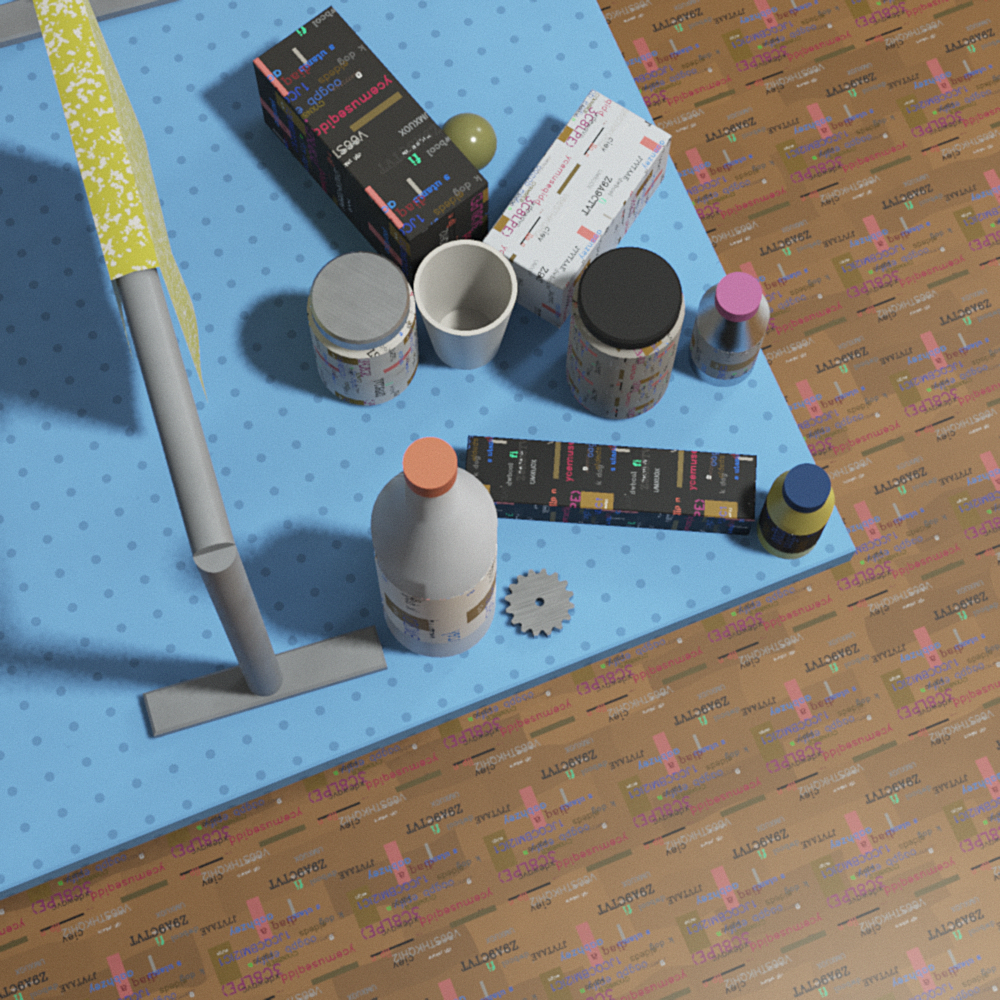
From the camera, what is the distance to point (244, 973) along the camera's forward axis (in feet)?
7.873

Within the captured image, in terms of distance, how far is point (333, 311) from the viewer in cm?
149.7

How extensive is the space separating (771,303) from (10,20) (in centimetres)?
116.8

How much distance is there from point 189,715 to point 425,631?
172 millimetres

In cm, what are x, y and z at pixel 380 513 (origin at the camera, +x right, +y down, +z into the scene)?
(-7.1, 0.8, 136.8)

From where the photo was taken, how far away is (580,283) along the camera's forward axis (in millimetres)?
1477

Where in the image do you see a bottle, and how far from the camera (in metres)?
[796,511], 1.494 metres

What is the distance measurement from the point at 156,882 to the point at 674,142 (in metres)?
1.026

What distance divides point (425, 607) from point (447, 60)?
46.4 centimetres

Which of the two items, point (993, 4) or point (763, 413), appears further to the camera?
point (993, 4)

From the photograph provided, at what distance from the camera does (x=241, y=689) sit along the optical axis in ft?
5.017

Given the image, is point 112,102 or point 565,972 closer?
point 112,102

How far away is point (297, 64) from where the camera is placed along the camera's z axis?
157.6 centimetres

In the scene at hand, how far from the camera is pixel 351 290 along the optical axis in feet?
4.927

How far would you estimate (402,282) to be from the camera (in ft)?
4.933

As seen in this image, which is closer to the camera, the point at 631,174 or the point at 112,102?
the point at 112,102

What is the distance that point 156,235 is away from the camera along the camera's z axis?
1.344 meters

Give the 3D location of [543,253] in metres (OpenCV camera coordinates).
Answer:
(0.029, -0.166, 1.562)
